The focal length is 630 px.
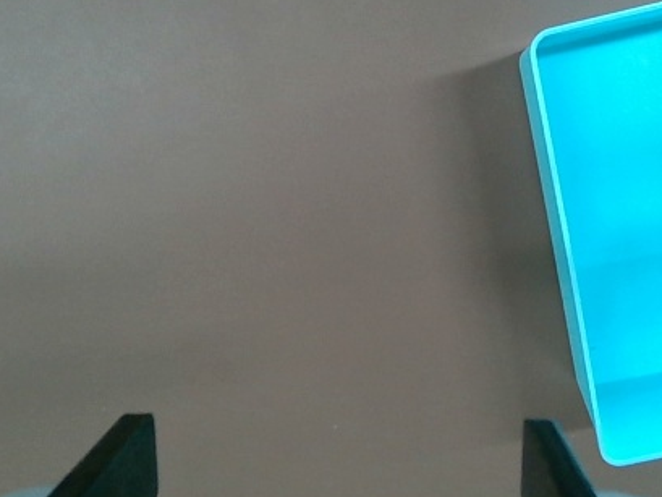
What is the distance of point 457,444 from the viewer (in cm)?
57.3

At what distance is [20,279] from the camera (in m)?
0.58

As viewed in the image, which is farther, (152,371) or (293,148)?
(152,371)

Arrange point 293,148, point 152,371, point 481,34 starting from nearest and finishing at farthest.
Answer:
point 481,34 < point 293,148 < point 152,371

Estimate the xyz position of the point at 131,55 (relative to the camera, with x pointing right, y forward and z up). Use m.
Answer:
(-0.161, 0.515, 0.157)

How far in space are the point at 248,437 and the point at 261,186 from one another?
235 mm

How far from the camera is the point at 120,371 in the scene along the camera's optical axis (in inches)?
23.31

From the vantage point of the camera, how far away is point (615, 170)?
49.4 cm

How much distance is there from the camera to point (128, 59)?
516 millimetres

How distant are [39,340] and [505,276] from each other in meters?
0.42

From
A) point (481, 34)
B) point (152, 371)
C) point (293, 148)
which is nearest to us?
point (481, 34)

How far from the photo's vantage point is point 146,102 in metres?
0.52

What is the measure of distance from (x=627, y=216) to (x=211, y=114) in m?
0.36

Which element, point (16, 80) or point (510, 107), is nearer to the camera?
point (510, 107)

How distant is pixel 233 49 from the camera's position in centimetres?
50.3

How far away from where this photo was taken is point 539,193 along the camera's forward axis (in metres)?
0.50

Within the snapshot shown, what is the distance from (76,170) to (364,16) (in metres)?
0.28

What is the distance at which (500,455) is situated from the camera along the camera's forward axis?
0.57 meters

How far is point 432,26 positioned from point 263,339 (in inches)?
11.93

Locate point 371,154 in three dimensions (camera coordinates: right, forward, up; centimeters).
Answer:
(3.4, 51.2, 7.8)

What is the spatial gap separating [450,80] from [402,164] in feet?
0.26

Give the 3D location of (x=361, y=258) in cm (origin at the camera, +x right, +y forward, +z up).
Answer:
(2.7, 53.7, -0.8)

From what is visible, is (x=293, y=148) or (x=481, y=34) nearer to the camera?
(x=481, y=34)
